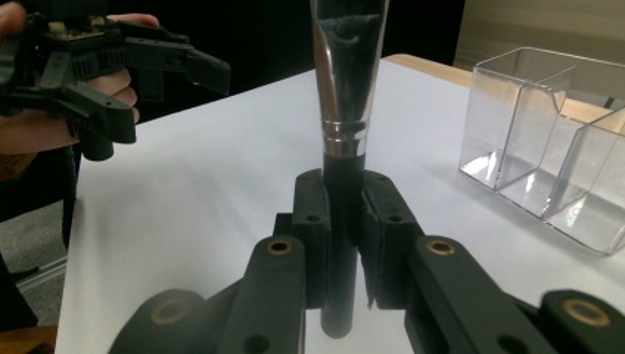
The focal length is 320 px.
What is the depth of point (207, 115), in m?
0.485
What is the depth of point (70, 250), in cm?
29.0
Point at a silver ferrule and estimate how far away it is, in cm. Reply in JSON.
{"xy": [348, 21], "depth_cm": 6.5}
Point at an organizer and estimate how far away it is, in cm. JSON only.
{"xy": [543, 151], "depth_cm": 21.9}
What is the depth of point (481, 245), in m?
0.232
